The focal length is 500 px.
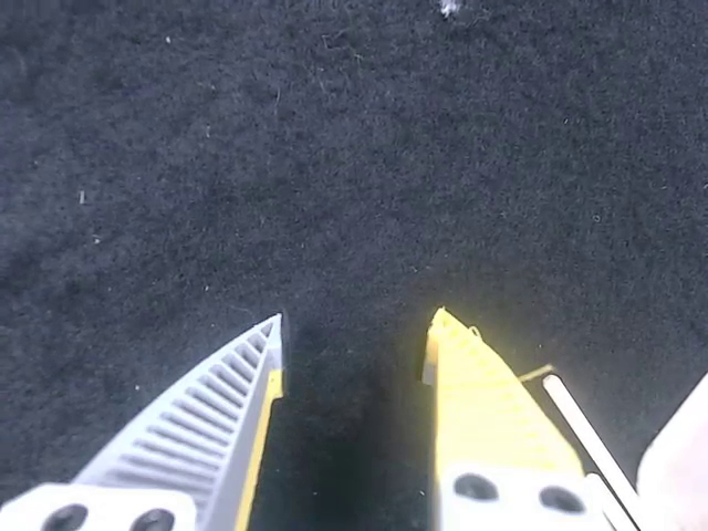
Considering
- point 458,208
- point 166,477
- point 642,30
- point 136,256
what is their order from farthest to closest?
point 642,30, point 458,208, point 136,256, point 166,477

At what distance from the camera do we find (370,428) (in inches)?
5.83

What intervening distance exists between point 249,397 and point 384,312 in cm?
6.3

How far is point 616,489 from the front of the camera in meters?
0.169

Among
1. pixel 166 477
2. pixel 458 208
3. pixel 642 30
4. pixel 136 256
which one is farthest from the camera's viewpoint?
pixel 642 30

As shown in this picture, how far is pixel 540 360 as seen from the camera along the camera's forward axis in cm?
16.5

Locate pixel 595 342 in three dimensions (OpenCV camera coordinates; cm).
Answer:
(8.6, 2.8, 17.1)

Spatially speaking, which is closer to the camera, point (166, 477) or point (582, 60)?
point (166, 477)

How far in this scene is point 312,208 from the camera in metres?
0.146

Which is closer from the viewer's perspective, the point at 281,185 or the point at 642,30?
the point at 281,185

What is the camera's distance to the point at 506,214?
165 millimetres

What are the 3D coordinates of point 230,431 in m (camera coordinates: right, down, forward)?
(-0.020, 0.031, 0.089)

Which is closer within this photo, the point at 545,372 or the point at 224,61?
the point at 224,61

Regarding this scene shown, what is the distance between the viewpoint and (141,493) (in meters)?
0.070

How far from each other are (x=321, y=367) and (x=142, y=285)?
0.054 m

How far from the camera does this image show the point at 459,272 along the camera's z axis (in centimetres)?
15.9

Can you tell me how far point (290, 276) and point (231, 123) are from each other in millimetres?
46

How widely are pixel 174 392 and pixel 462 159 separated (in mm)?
112

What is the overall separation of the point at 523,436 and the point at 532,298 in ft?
0.282

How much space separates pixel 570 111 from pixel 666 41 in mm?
54

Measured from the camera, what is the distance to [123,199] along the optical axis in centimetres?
13.1

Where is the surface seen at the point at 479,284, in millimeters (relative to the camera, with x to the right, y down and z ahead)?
(44, 8, 161)

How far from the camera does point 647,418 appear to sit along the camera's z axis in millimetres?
175
